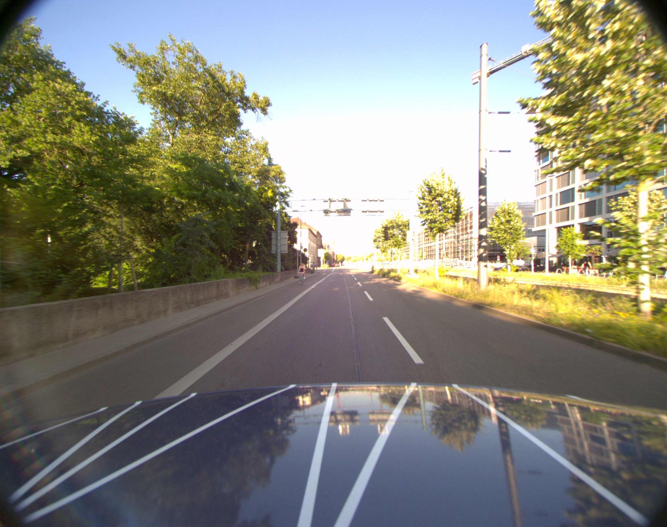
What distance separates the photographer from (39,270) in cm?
531

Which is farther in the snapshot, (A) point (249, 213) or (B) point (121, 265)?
(A) point (249, 213)

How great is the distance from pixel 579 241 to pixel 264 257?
4147 centimetres

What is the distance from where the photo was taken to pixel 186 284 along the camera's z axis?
9.75 m

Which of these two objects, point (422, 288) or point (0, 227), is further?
point (422, 288)

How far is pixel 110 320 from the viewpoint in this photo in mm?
4927

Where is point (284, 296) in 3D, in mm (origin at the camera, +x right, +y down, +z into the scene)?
(-2575, 1541, 12057)

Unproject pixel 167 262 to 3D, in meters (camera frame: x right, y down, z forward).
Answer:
(-7.15, -0.17, 10.02)

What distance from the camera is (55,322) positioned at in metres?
4.00

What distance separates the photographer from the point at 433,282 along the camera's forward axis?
13.2 m

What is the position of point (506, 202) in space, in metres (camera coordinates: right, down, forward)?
(17.54, -6.47, 23.91)

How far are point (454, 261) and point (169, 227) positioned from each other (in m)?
76.2

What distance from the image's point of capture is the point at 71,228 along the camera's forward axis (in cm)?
592

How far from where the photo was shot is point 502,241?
79.3 ft

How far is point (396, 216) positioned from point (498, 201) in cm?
7189

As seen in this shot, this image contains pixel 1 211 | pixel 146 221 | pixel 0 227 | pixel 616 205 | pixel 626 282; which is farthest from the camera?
pixel 616 205

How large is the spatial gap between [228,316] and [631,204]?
71.9 ft

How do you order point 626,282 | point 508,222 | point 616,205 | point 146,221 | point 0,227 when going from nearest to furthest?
point 626,282
point 0,227
point 146,221
point 616,205
point 508,222

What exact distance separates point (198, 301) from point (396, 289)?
33.7 feet

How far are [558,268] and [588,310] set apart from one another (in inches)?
1620

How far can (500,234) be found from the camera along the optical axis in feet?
78.9

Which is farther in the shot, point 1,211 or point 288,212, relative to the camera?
point 288,212

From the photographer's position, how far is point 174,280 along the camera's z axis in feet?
32.0
